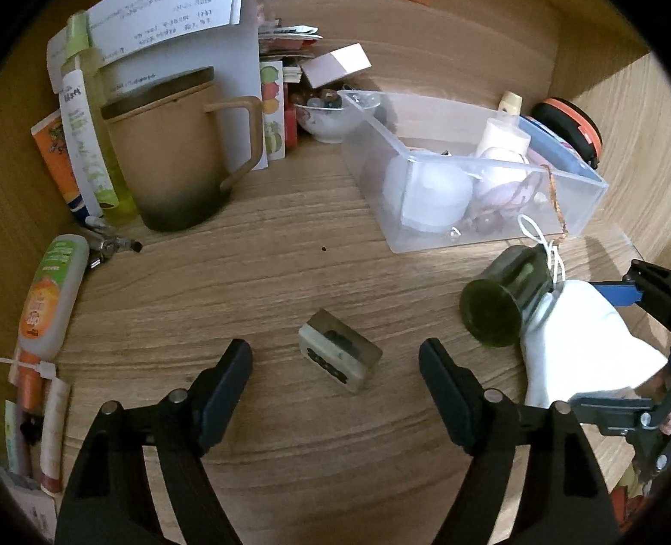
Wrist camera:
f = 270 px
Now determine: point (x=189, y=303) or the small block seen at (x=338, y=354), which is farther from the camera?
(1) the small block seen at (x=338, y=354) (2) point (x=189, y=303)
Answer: (2)
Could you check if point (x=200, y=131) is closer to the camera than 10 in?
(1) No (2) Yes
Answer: (2)
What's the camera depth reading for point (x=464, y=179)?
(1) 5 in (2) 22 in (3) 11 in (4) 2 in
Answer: (1)
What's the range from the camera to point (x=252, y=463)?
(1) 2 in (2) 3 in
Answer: (2)
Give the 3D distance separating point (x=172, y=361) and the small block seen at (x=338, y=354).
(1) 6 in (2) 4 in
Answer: (2)
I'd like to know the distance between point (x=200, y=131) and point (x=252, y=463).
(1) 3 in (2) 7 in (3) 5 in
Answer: (2)
